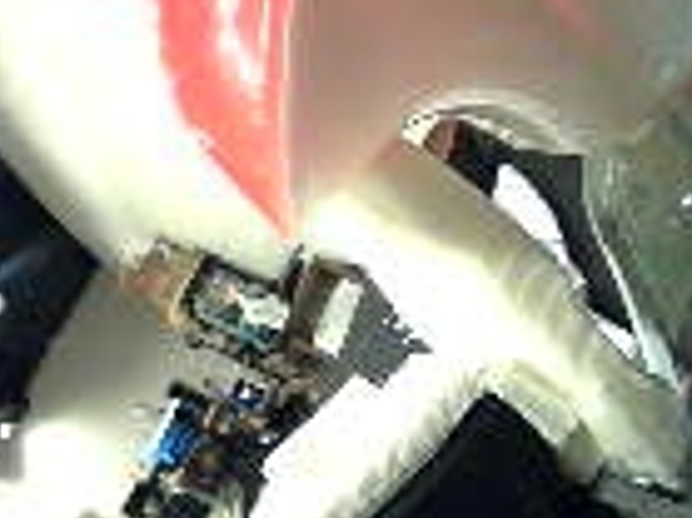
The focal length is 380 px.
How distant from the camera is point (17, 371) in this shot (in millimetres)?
4189

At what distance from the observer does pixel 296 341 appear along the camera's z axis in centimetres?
156.6

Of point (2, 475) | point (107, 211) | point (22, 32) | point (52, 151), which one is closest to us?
point (22, 32)

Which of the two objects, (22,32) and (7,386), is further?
(7,386)

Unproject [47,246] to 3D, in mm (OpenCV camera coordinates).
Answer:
(-3896, -28, 4015)

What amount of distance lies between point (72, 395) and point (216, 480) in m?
2.714

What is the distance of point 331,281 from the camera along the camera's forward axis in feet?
5.619

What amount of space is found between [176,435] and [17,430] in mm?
2854

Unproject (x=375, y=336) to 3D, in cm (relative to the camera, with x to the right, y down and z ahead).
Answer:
(6.2, 15.2, 77.1)

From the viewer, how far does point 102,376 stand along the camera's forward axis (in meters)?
4.948

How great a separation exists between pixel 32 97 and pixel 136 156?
0.743 metres

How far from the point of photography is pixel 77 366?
16.001 ft

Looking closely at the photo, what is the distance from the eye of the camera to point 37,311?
4.238 m

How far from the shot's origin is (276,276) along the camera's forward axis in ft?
7.750

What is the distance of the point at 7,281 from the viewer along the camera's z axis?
345.3cm

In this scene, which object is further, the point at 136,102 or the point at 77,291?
the point at 77,291

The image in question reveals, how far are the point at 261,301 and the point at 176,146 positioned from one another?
0.759 m

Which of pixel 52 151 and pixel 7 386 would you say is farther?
pixel 7 386

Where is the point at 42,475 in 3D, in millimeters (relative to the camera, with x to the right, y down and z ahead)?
(-4037, 3440, 4002)

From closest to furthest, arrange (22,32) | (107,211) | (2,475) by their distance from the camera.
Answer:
(22,32) < (107,211) < (2,475)

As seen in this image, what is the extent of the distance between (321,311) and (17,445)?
5.827 meters

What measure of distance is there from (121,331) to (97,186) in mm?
3930

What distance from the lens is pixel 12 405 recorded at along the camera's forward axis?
4108 mm
